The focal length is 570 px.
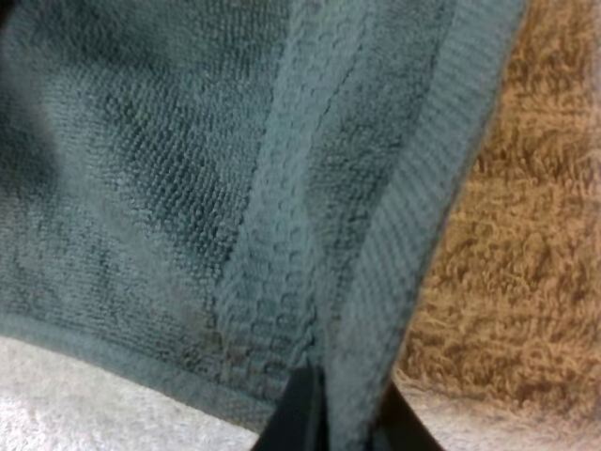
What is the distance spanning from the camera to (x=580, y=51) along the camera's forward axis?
16.1cm

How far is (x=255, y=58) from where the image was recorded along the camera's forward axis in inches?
5.87

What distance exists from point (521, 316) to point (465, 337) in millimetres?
18

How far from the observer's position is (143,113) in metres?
0.15

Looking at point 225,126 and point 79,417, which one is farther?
point 79,417

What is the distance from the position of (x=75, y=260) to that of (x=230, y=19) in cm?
7.8

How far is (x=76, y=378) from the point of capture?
0.21 meters

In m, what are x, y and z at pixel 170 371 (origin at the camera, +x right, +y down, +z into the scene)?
(-0.035, 0.035, 0.145)

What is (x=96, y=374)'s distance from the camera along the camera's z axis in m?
0.20

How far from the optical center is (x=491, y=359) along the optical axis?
7.05 inches

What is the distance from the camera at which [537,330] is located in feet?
0.57

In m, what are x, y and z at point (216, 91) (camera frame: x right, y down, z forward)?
(-0.024, -0.038, 0.152)

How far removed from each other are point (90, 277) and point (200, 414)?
70 mm

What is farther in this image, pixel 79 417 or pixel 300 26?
pixel 79 417

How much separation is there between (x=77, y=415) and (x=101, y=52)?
130mm

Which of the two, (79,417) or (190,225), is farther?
(79,417)

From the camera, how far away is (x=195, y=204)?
0.488 ft

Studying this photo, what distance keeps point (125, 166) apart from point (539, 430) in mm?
147

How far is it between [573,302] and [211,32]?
129 millimetres

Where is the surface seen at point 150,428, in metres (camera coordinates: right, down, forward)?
(-0.055, 0.069, 0.204)

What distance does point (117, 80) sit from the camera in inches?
6.06
